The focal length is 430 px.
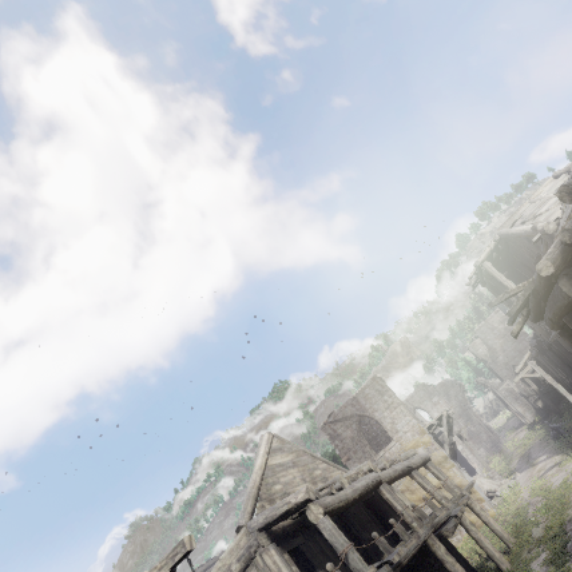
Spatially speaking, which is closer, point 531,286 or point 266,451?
point 531,286

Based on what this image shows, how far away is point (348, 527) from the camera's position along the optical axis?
16.7 m

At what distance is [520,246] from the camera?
2502 cm

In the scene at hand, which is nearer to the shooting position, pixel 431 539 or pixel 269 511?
pixel 269 511

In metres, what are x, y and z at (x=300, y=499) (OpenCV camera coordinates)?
(0.41, 6.09, 13.03)

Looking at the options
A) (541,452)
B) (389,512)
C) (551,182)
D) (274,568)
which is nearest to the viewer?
(274,568)

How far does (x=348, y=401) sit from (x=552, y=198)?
20087 mm

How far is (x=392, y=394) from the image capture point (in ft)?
108

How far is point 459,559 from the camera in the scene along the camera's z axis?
2069cm

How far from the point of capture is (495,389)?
51.4m

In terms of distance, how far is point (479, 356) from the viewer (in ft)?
186

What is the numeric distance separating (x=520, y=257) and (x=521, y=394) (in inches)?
1002

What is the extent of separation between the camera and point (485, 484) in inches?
1296

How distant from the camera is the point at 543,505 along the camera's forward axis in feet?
63.7

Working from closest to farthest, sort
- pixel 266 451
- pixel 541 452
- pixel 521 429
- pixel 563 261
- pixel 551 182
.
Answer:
pixel 563 261, pixel 266 451, pixel 551 182, pixel 541 452, pixel 521 429

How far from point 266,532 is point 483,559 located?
15422 mm

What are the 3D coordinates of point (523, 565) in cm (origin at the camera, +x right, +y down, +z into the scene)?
(754, 879, 1441)

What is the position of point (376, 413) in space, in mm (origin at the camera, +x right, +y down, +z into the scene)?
(6744, 9306, 32848)

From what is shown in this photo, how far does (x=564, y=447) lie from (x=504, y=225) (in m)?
15.1

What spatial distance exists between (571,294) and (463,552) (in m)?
23.8

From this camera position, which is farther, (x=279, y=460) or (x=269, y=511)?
(x=279, y=460)

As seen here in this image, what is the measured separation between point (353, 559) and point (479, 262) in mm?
19527

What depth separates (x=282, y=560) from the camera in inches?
513
